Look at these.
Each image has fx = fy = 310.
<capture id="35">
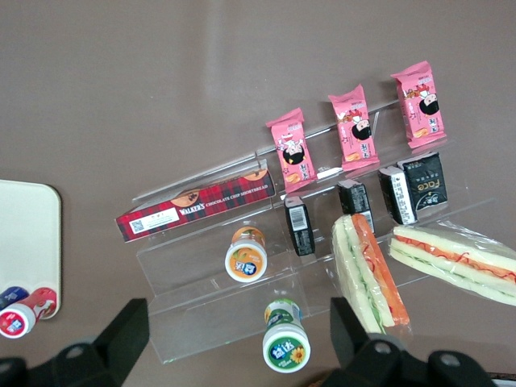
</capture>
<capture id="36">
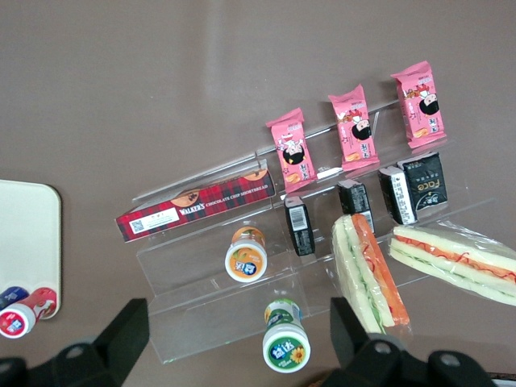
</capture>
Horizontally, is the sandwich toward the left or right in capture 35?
right
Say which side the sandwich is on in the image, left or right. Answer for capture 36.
right
